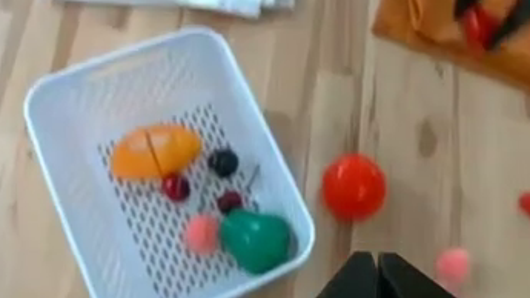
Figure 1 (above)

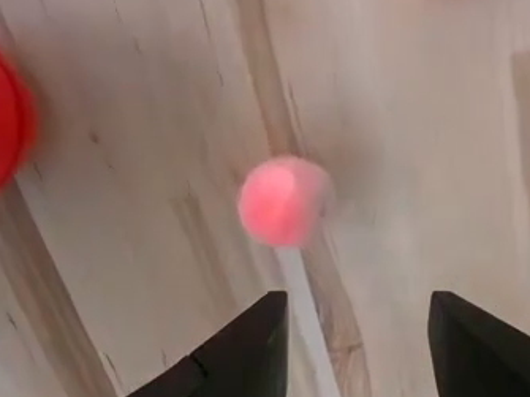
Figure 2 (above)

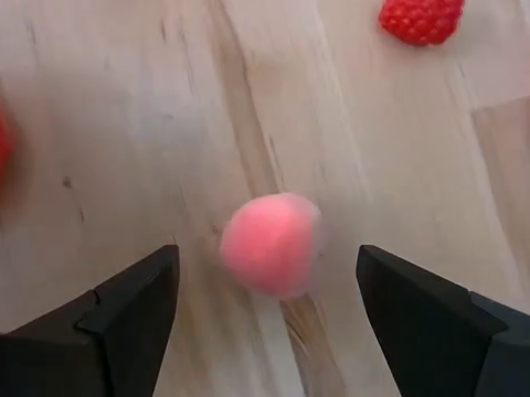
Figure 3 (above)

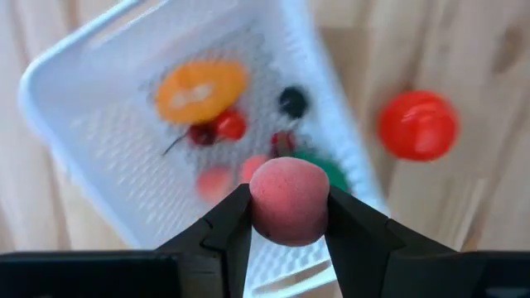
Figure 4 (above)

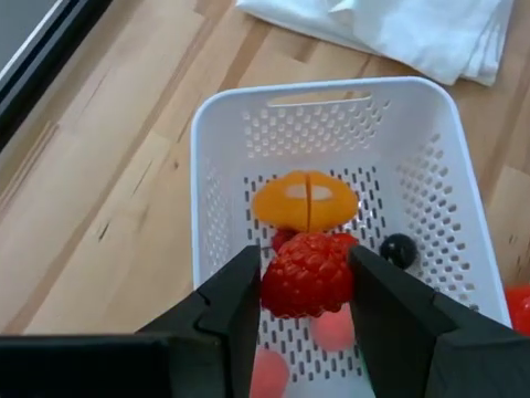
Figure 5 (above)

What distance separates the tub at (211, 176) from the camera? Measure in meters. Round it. 0.22 m
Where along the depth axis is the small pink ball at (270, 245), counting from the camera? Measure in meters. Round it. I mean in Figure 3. 0.10 m
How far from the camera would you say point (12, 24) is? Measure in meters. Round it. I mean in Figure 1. 0.49 m
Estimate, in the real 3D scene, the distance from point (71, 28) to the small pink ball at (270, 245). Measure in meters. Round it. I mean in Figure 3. 0.10 m
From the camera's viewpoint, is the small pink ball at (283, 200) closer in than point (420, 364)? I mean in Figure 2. yes
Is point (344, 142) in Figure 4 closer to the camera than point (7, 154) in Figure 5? yes
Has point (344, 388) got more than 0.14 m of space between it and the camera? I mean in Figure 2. yes
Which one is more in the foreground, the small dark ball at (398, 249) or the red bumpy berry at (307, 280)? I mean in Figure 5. the red bumpy berry
